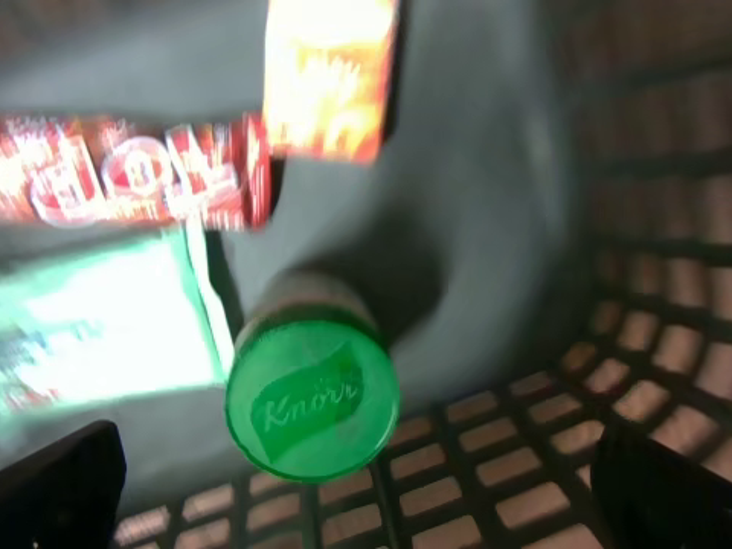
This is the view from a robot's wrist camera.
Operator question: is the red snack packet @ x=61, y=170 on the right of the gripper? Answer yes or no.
no
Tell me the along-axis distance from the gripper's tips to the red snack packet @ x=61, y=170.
152 mm more.
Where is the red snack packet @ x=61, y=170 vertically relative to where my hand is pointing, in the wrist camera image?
Estimate: 16 mm up.
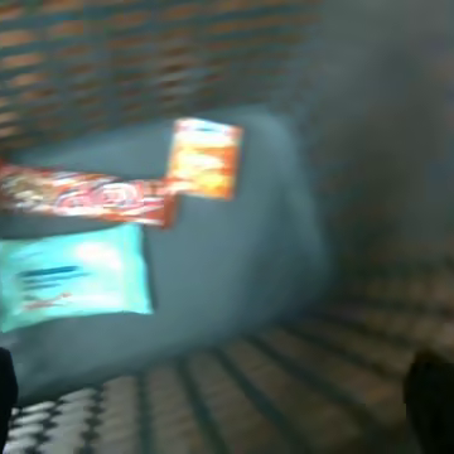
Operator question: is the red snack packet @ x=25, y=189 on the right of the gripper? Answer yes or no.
no
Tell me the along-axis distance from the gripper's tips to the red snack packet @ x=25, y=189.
295 mm more.
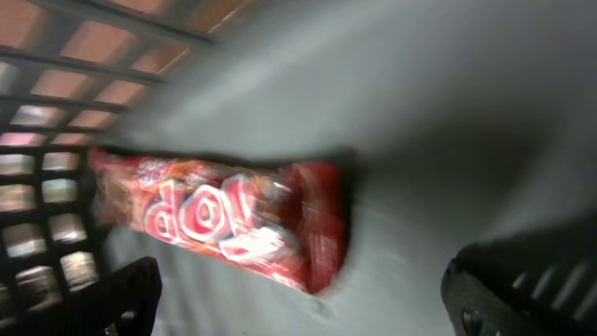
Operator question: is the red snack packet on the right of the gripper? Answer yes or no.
no
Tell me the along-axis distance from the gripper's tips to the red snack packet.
24 mm more.
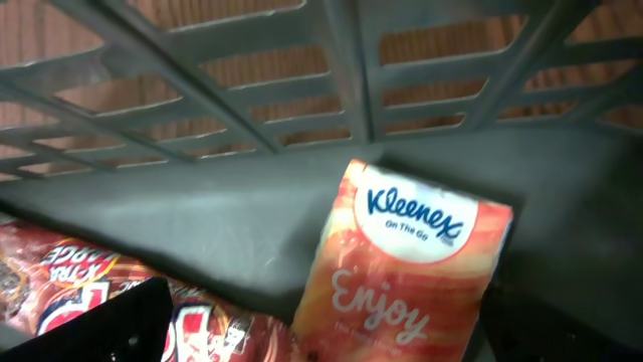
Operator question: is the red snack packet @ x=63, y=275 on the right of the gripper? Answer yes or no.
no
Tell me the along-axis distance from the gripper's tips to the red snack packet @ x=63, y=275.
31 mm more.
